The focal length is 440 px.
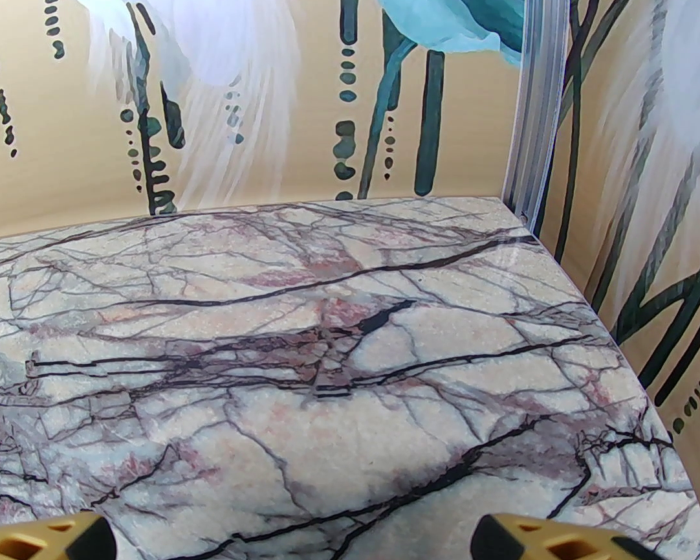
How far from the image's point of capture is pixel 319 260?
1.121ft

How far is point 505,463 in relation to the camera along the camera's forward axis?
0.669 ft

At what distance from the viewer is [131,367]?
24.2 cm

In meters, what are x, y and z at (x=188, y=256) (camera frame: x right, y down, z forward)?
(-0.132, -0.020, 0.341)

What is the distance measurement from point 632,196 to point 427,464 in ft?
0.951

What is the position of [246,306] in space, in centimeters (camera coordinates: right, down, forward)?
(-7.2, 1.8, 29.6)

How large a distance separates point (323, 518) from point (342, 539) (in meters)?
0.014

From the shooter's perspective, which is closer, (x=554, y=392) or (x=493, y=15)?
(x=554, y=392)

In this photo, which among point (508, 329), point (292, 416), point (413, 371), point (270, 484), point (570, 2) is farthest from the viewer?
point (570, 2)

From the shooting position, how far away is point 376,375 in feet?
0.826

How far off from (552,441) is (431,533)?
0.091 meters

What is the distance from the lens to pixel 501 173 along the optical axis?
0.472 meters

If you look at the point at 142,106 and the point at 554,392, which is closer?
the point at 554,392

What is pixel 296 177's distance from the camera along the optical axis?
43.9cm

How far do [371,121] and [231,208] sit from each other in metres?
0.164

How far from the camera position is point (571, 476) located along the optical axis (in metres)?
0.195

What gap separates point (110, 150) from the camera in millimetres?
379

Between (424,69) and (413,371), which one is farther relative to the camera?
(424,69)

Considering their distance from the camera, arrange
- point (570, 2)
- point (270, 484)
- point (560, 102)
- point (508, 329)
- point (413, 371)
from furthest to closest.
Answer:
point (560, 102)
point (570, 2)
point (508, 329)
point (413, 371)
point (270, 484)

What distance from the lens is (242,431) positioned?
0.705 feet

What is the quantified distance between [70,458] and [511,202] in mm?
492

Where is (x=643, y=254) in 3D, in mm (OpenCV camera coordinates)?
(256, -24, 305)

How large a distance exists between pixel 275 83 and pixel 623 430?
1.315 feet
